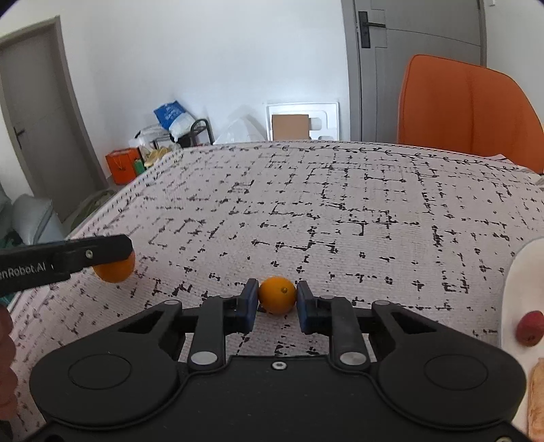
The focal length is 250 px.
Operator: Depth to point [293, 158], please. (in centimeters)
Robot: 35 cm
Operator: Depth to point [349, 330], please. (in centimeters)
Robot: 7 cm
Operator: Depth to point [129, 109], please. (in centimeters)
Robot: 179 cm
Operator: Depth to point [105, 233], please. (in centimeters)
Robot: 26 cm
